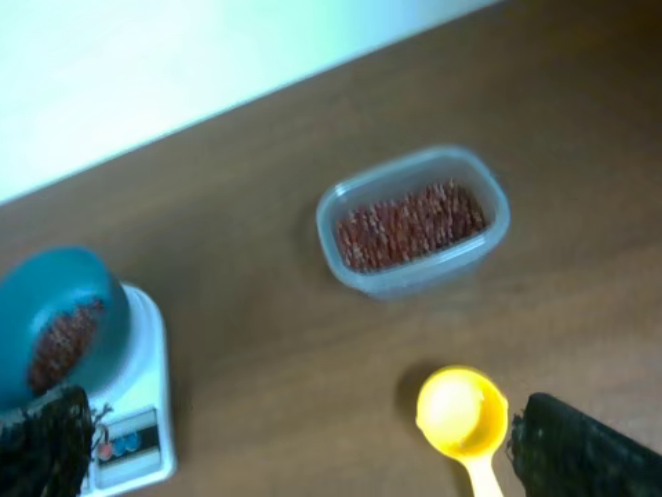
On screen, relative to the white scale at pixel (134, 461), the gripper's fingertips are higher.
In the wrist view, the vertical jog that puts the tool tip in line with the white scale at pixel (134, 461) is 0.274 metres down.
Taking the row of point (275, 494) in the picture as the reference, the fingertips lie above it.
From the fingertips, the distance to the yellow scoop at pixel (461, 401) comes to 0.299 metres.
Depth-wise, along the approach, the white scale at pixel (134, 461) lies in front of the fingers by 0.215 metres.
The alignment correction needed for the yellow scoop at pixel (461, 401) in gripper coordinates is 0.119 metres right and 0.186 metres down.
